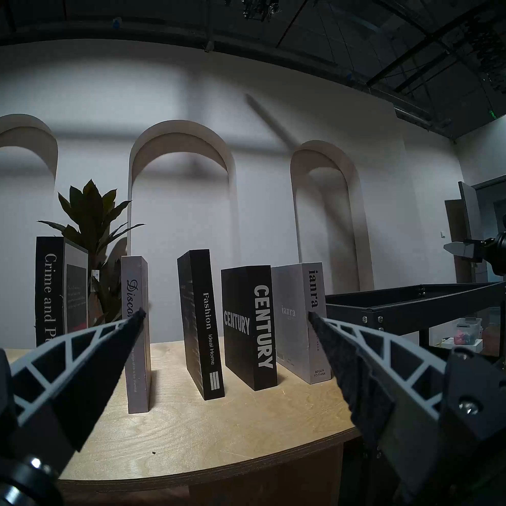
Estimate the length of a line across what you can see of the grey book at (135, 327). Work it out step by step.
True span: about 23.8 cm
Edges: (133, 256), (138, 412)
Span in the image = sqrt((138 - 133)^2 + (412 - 256)^2) = 156 px
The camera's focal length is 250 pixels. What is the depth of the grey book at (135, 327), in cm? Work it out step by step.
Depth = focal length * true span / span in the image = 250 * 23.8 / 156 = 38.1 cm
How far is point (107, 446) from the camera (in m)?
0.258
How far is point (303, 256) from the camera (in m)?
2.223
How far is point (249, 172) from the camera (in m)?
1.959
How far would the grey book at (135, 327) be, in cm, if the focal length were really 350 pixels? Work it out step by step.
Depth = focal length * true span / span in the image = 350 * 23.8 / 156 = 53.4 cm
